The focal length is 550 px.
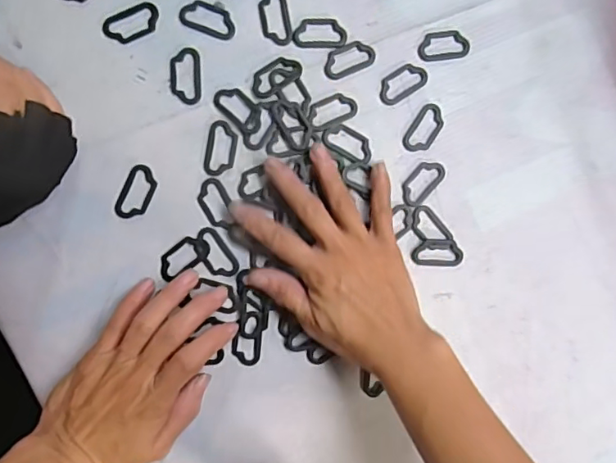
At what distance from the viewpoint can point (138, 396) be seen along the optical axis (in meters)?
0.352

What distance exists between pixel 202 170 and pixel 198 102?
0.047 metres

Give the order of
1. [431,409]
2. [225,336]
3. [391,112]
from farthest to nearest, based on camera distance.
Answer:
[391,112] > [225,336] > [431,409]

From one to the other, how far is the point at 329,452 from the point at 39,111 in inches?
12.05

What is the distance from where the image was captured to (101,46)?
38.0 centimetres

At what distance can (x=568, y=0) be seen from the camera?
42.4cm

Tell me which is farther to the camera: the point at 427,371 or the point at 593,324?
the point at 593,324

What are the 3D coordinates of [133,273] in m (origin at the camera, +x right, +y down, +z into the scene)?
(-0.121, 0.029, 0.383)

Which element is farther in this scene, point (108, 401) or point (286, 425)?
point (286, 425)

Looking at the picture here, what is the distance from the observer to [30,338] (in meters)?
0.375

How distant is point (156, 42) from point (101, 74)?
43 millimetres

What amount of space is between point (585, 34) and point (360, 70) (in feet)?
0.600

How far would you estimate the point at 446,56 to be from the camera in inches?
16.23

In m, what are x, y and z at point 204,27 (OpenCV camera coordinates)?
(-0.073, -0.144, 0.389)

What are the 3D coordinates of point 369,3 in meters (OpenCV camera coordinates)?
(0.045, -0.167, 0.403)

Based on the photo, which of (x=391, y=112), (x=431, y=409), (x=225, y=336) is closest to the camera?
(x=431, y=409)

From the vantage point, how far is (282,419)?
402 millimetres

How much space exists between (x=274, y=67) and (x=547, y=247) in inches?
9.91

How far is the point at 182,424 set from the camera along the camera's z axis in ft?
1.232

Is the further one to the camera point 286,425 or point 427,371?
point 286,425

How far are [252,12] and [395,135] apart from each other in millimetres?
135

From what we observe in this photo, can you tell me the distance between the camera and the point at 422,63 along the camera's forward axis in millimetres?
409

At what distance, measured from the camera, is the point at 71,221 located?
378mm
